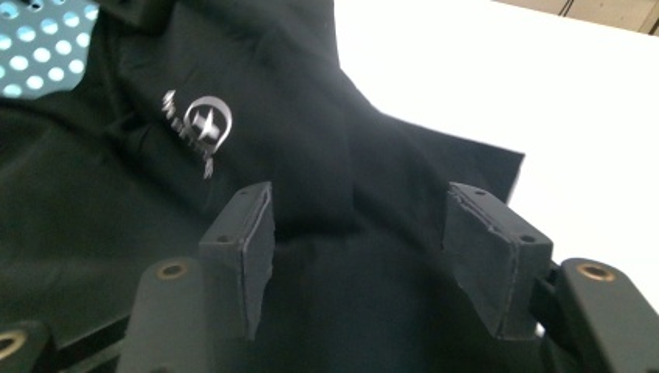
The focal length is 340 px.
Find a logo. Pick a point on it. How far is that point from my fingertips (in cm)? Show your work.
Where the fingertips would meet: at (355, 205), depth ≈ 11.2 cm
Logo: at (202, 128), depth ≈ 16.3 cm
Ahead = object depth − fingertip depth = 16.3 − 11.2 = 5.1 cm
Right of the fingertips ≈ -7.0 cm
Down from the fingertips ≈ -3.5 cm
Straight-line distance = √(ahead² + right² + down²) = √(5.1² + (-7.0)² + (-3.5)²) = 9.3 cm
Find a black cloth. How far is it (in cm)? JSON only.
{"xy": [111, 204], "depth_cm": 16.8}
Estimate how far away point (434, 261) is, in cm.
14.9
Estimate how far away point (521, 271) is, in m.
0.070
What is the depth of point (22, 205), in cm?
16.6
